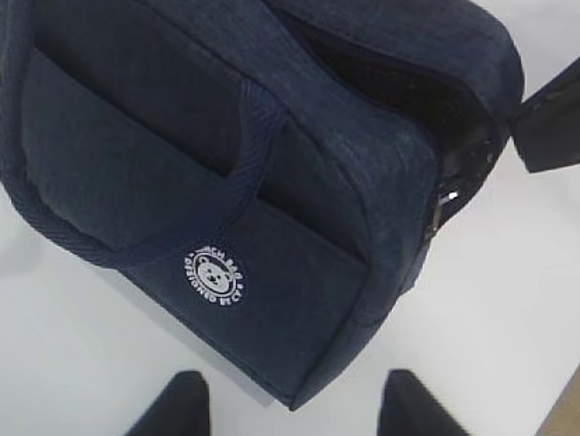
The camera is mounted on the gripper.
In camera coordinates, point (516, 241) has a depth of 45 centimeters.
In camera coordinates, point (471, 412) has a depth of 38 centimeters.
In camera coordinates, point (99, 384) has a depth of 36 centimeters.
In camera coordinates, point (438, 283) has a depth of 42 centimeters.
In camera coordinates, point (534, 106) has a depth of 26 centimeters.
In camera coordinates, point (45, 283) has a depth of 38 centimeters.
